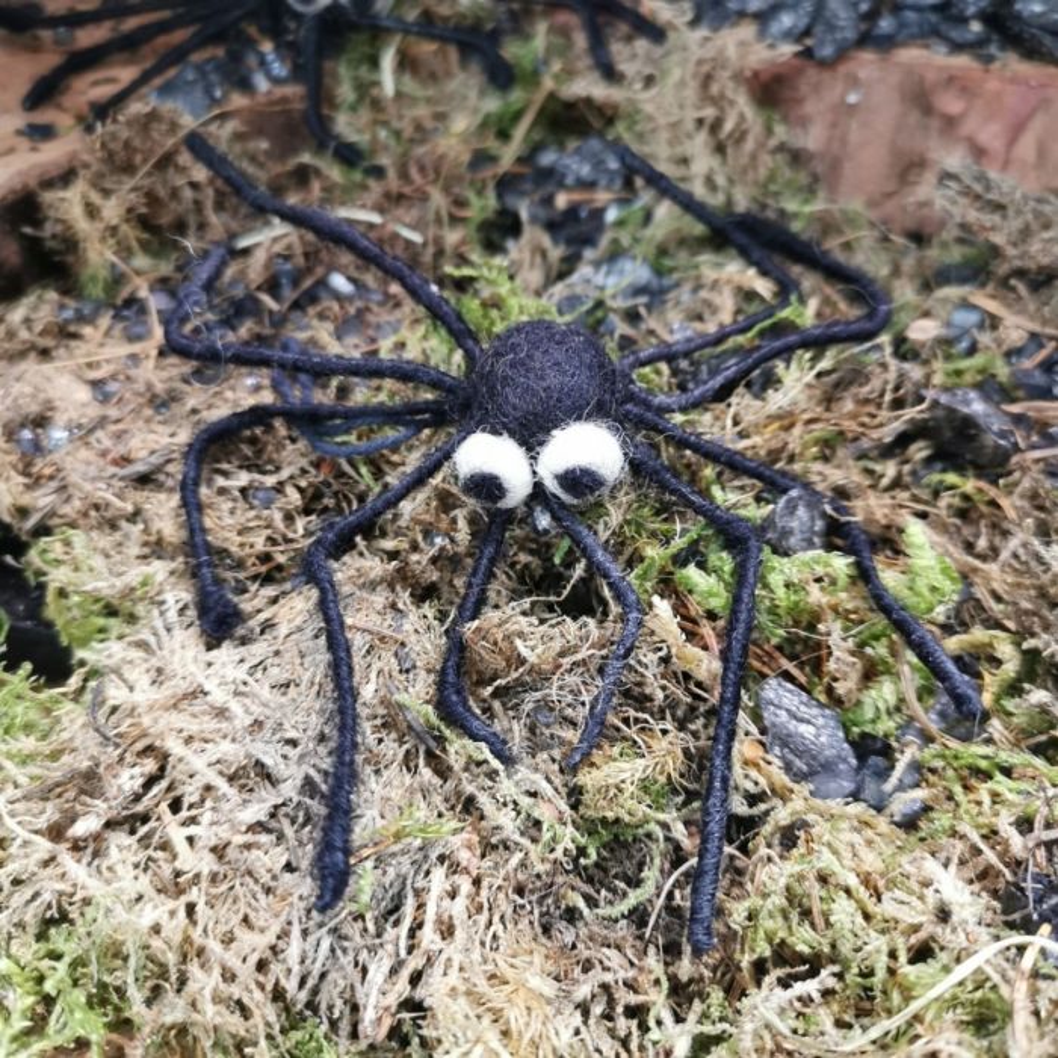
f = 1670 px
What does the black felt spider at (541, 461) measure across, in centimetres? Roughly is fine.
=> 16 centimetres
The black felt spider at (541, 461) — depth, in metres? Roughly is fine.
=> Approximately 0.29 metres.
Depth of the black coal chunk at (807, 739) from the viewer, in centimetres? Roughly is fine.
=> It's roughly 29 centimetres from the lens.
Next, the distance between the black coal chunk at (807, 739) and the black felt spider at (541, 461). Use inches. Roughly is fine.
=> I'd say 3 inches.
